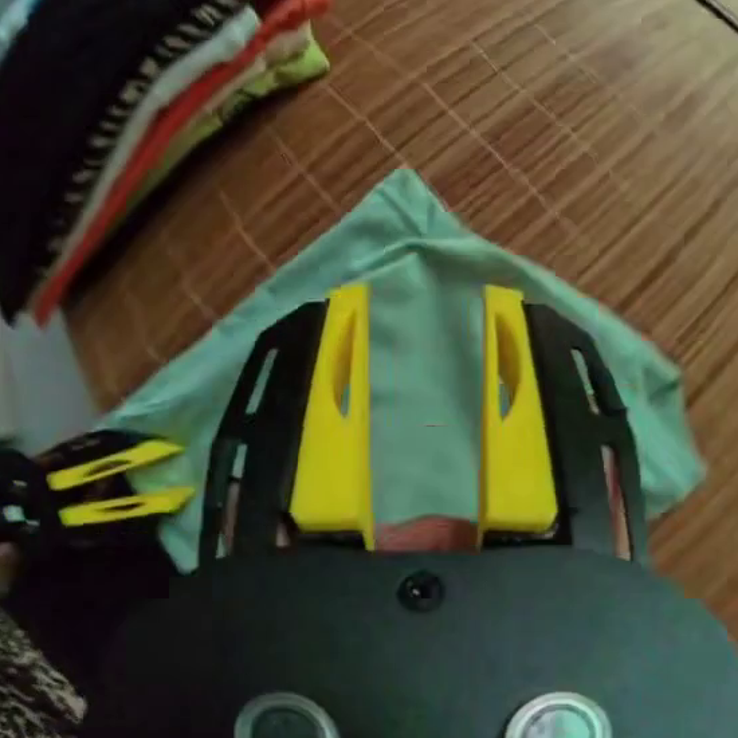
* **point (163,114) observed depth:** 25 cm
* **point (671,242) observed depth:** 21 cm
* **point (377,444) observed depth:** 27 cm
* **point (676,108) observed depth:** 19 cm
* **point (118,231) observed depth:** 36 cm
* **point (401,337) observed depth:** 24 cm
